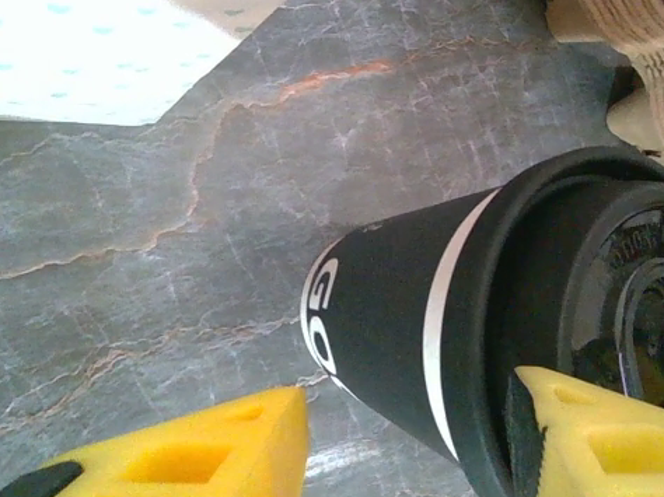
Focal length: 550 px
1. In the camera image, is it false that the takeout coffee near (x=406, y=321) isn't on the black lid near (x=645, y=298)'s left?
yes
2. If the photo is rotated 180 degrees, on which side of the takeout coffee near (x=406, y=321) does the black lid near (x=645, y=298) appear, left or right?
left
